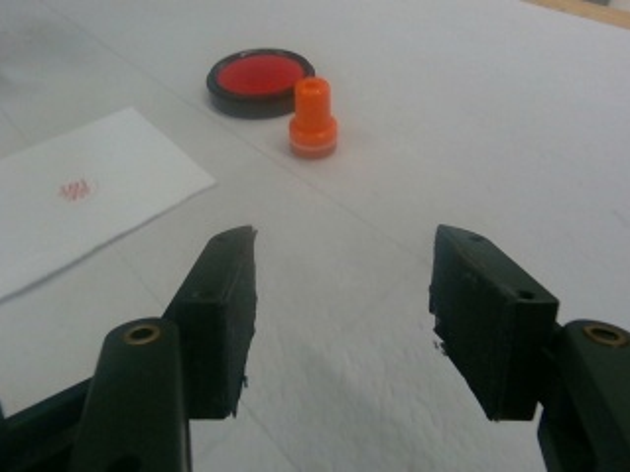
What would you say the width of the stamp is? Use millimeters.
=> 23 mm, roughly.
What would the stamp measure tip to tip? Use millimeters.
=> Maybe 40 mm.
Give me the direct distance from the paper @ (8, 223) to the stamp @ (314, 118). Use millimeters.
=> My estimate is 158 mm.
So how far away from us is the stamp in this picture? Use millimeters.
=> Maybe 217 mm.
